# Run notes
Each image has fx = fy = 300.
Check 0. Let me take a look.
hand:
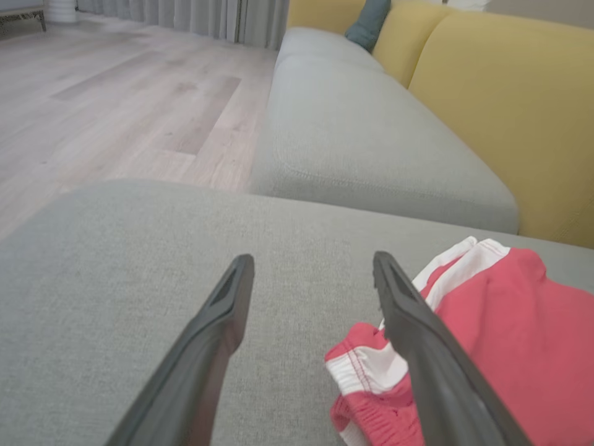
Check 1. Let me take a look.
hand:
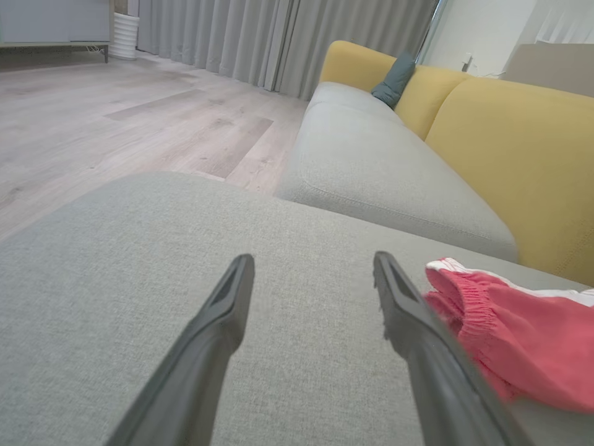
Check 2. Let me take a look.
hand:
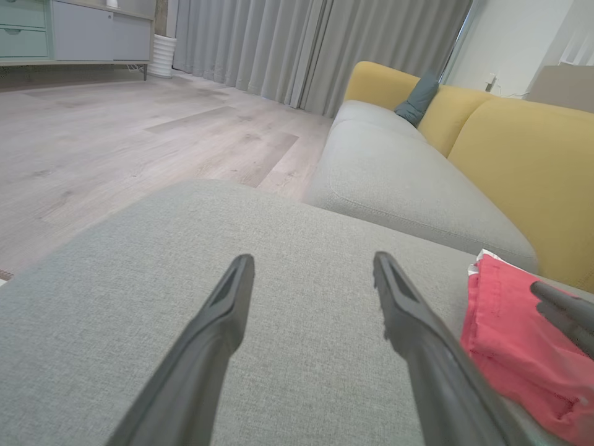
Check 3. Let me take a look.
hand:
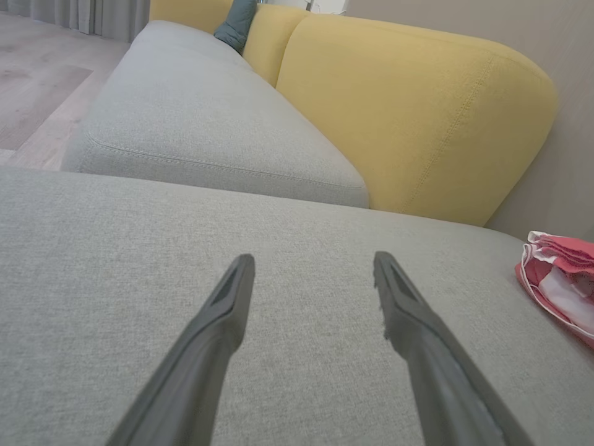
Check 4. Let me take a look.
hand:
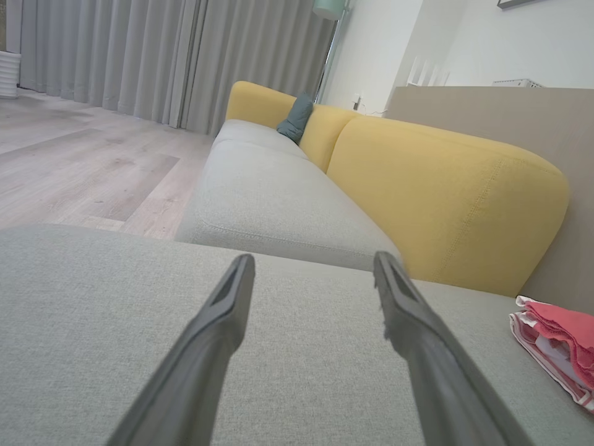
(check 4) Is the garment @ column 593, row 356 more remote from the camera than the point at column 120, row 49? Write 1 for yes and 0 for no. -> 0
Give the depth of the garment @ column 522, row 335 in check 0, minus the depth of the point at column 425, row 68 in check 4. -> -152.5 centimetres.
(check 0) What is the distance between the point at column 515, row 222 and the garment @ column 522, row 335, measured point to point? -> About 48.2 centimetres.
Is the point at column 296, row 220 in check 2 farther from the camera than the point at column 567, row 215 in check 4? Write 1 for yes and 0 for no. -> 0
